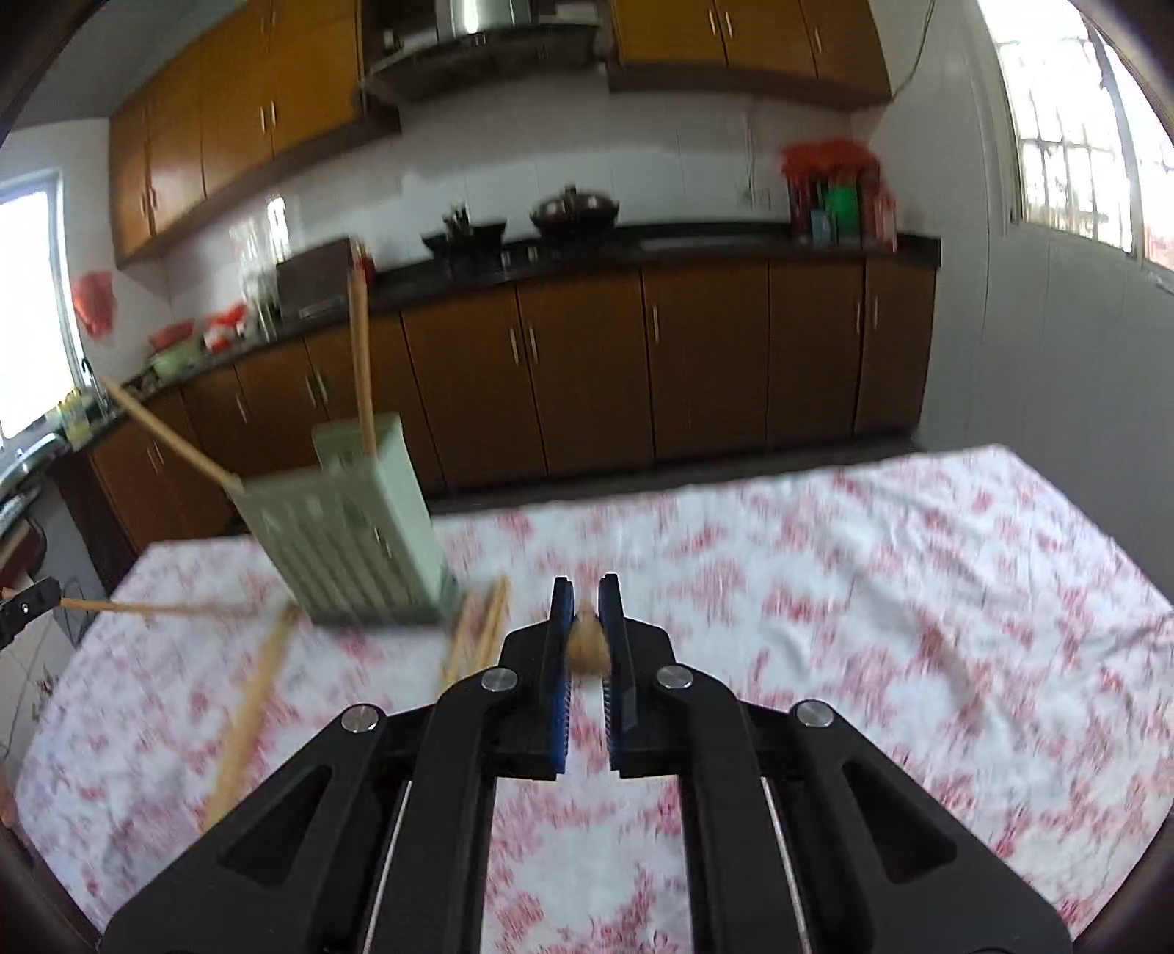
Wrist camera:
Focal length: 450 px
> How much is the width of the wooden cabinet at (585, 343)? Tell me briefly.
roughly 36.6 cm
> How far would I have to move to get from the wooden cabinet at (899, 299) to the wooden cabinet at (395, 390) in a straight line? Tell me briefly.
About 180.2 cm.
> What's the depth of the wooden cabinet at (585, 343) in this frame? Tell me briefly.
About 134.7 cm from the camera.
